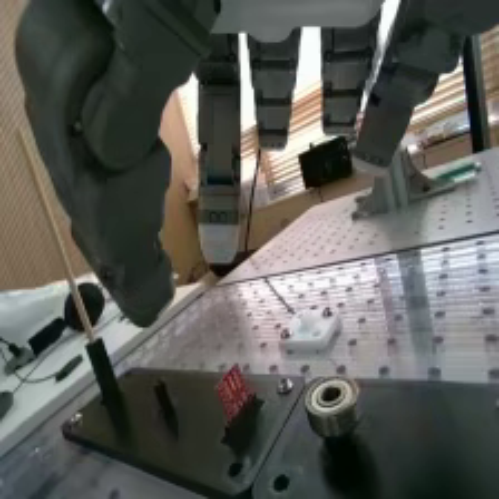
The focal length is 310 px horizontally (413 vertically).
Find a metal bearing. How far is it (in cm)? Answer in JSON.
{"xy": [330, 402], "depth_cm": 13.9}
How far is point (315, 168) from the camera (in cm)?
253.6
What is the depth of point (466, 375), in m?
0.14
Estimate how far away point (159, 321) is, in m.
0.71
